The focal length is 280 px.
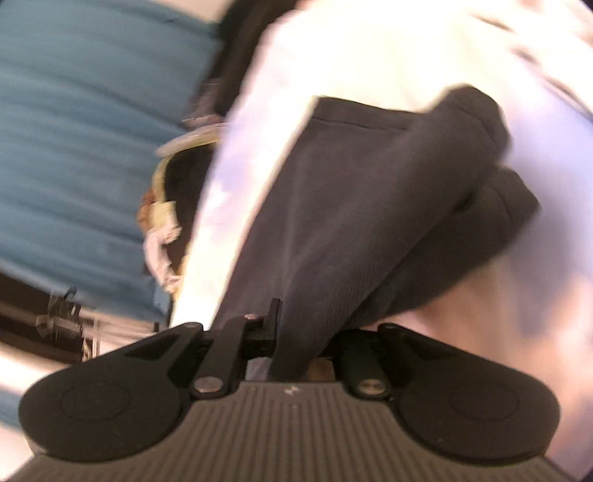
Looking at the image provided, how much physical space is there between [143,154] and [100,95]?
42.0cm

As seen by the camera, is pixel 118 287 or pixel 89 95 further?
pixel 118 287

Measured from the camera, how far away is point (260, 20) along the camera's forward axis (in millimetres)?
718

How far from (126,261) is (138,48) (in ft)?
3.865

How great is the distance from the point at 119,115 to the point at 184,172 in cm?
62.2

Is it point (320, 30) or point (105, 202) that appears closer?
point (320, 30)

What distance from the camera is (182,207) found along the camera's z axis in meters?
0.922

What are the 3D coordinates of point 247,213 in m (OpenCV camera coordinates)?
(-0.057, -0.036, 0.352)

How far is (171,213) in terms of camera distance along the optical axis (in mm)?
961

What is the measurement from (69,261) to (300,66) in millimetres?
1443

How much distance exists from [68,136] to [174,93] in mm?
621

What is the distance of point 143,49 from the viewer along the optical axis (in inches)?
41.92

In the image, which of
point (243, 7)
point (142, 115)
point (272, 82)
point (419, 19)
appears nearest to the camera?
point (419, 19)

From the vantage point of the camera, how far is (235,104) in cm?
78.2

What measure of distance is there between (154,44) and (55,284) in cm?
137.3

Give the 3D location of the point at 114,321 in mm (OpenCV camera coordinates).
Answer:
(-793, 357, 1012)

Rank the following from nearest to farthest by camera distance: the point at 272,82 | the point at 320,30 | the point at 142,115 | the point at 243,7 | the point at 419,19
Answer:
the point at 419,19
the point at 320,30
the point at 272,82
the point at 243,7
the point at 142,115

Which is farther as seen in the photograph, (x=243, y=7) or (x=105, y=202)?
(x=105, y=202)

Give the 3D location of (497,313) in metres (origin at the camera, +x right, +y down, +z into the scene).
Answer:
(0.133, 0.047, 0.139)

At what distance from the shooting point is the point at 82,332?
0.954 meters

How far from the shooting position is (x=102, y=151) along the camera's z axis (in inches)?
43.50

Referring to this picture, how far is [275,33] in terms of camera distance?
1.440ft

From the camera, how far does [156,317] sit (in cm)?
121.1
